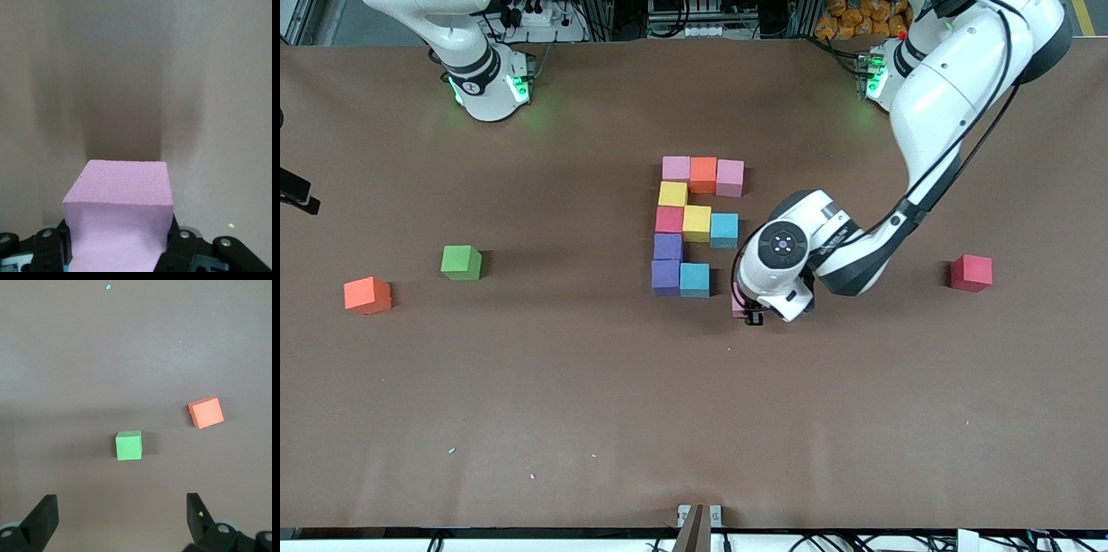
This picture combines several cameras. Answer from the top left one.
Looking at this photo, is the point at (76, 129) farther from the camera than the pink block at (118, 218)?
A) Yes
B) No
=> A
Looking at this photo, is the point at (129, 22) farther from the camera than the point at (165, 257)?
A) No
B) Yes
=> B
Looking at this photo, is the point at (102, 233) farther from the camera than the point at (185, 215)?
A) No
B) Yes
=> A
